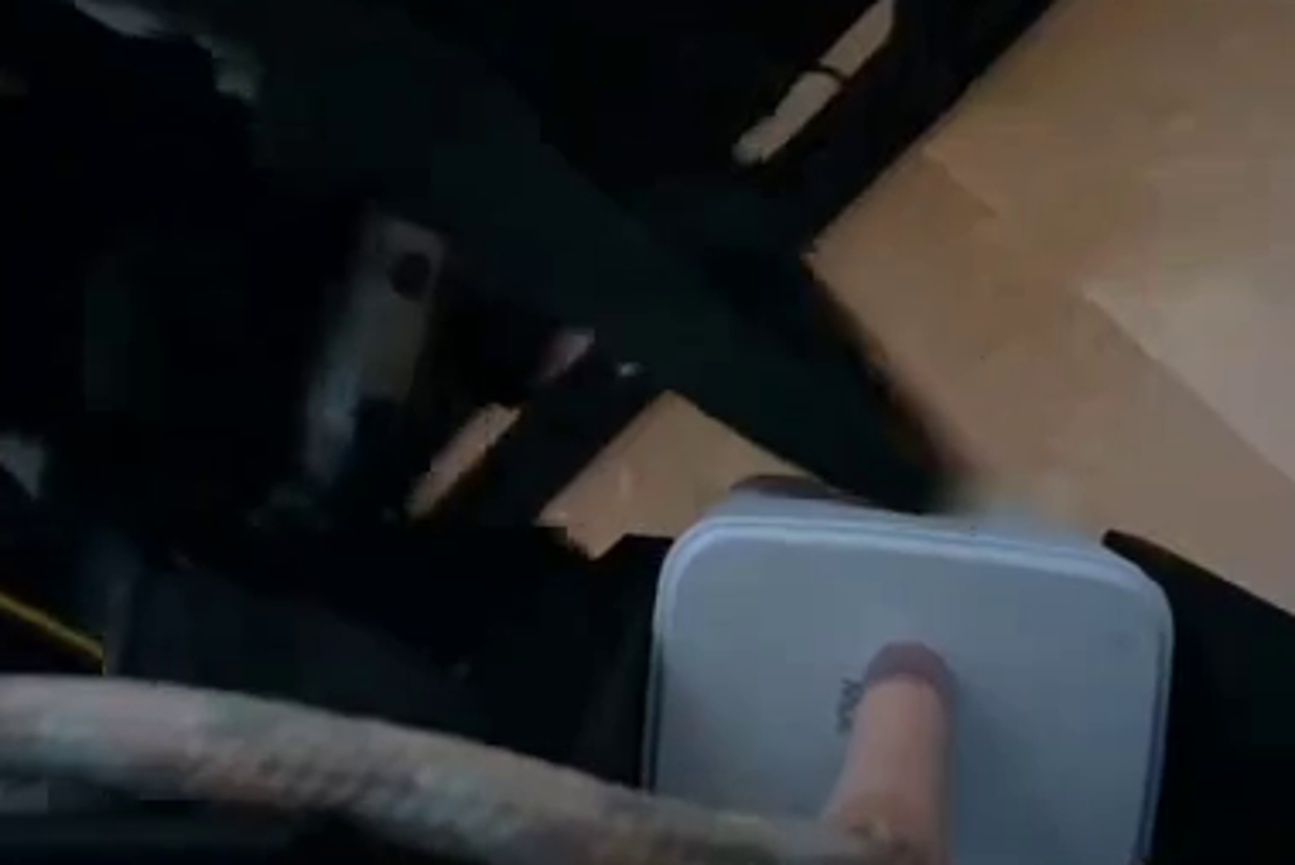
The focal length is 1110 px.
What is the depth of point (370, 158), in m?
0.109
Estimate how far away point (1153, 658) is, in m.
0.082
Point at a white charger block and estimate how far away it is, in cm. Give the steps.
Location: (808, 582)
Endpoints: (652, 672), (1162, 728)
Span in pixels = √((1162 − 652)² + (728 − 672)²) = 513 px
Actual span ≈ 3.9 cm
Depth = focal length × actual span / span in pixels = 1110 × 3.9 / 513 = 8.4 cm
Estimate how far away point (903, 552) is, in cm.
8.4
